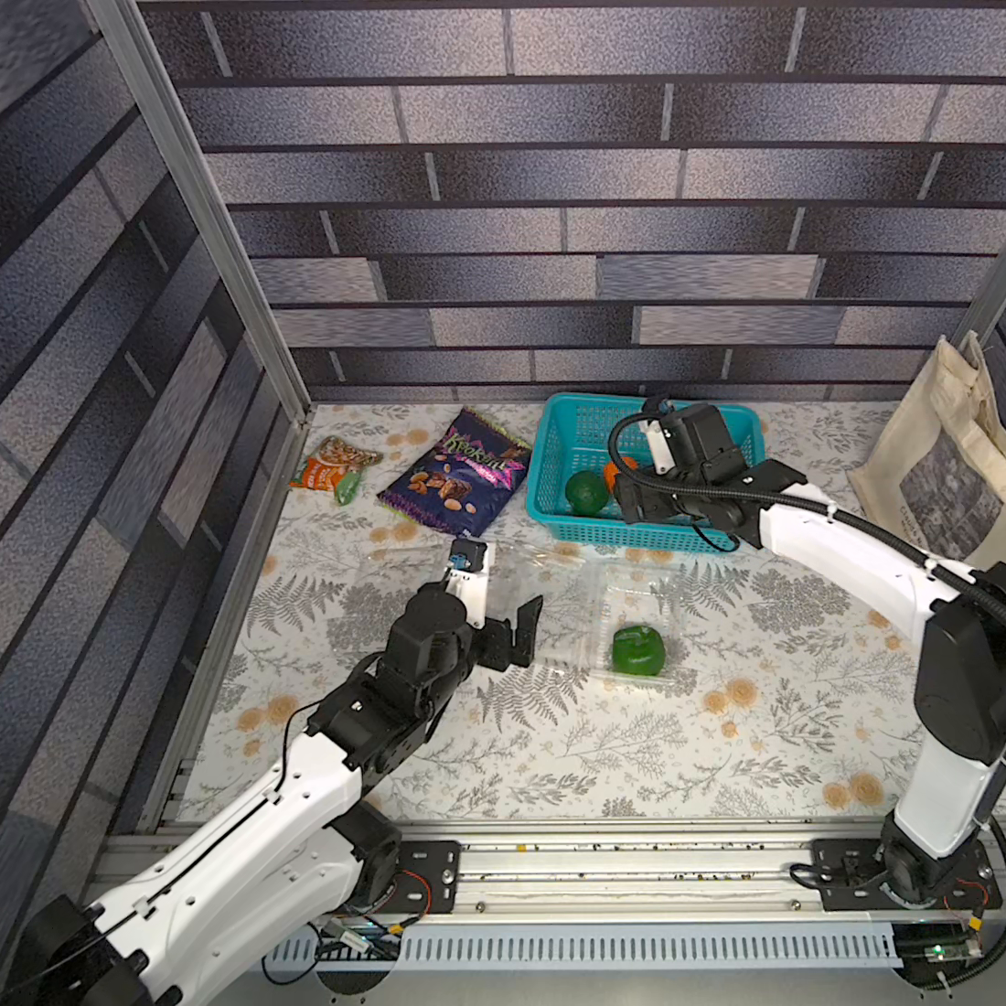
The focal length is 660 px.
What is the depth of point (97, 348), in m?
0.755
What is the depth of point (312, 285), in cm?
107.8
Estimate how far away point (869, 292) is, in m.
1.099
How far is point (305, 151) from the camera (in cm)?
91.4
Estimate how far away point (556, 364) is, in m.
1.214
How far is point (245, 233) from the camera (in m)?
1.002
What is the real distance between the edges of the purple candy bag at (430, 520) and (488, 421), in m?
0.206
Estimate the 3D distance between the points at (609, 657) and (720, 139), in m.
0.726
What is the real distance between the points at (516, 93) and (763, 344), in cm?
58.3
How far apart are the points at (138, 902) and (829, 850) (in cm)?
68.7
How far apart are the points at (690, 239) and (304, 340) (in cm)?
68.4
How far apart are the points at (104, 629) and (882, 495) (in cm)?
108.9
